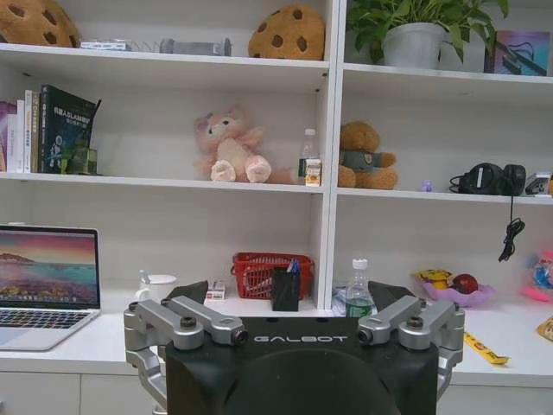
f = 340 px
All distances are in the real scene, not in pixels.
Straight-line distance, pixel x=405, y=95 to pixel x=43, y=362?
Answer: 1204 mm
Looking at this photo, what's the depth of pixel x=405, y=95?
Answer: 1123 mm
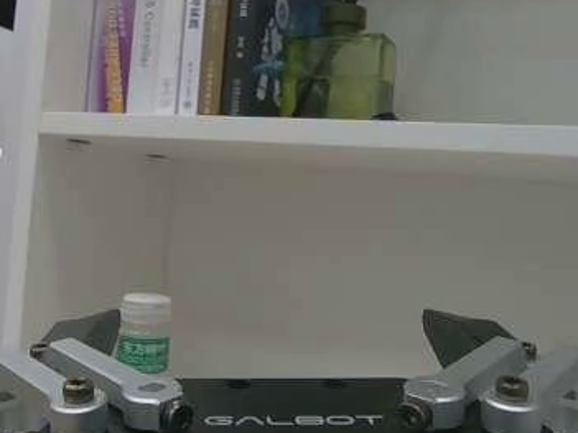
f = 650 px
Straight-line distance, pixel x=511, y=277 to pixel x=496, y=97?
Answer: 170 mm
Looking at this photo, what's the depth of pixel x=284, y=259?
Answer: 691 mm
